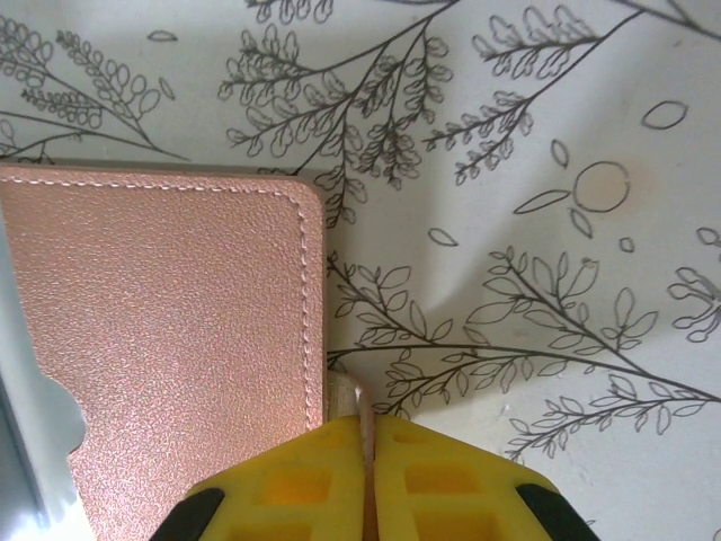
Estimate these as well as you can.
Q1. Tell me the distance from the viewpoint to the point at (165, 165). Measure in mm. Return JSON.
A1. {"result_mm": 80}

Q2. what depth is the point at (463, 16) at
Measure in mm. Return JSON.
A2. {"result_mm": 67}

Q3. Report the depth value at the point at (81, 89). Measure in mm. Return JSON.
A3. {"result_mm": 77}

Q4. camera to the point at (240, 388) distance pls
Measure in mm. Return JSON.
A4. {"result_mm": 94}

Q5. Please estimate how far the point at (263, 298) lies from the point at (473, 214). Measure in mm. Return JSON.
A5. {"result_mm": 43}

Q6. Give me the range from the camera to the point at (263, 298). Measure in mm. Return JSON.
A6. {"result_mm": 86}

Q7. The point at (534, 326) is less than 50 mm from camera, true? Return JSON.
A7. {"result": false}

